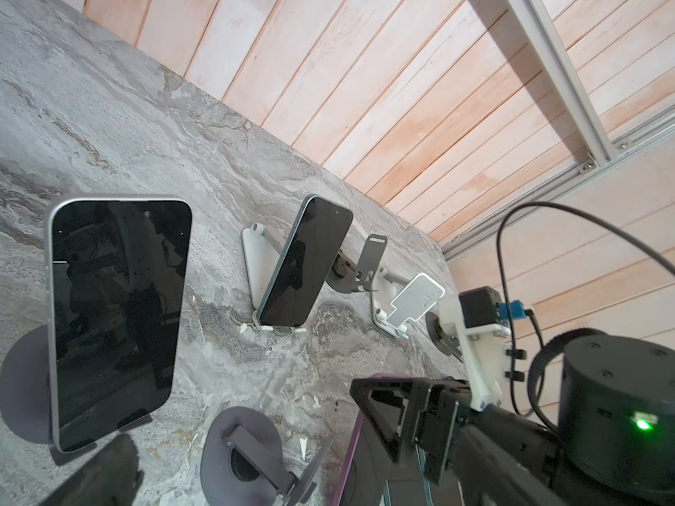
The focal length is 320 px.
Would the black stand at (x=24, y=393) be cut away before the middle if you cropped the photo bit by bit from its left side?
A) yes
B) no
A
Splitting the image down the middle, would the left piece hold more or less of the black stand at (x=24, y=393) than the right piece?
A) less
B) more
B
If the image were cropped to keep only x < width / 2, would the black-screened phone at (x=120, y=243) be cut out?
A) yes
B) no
B
